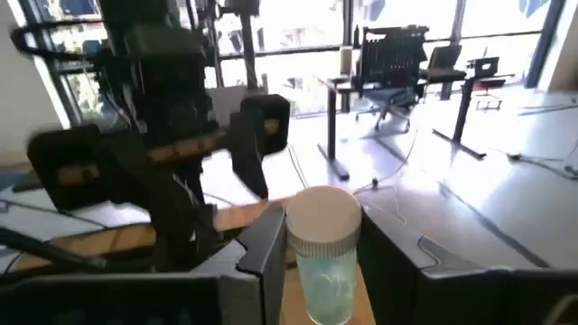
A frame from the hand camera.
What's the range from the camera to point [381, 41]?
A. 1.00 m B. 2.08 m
B

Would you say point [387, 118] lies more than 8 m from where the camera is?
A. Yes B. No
B

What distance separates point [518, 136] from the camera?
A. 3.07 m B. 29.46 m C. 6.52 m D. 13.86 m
A

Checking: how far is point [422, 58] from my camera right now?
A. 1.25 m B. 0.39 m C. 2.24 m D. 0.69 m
C

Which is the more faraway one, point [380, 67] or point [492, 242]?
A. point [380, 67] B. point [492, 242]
A

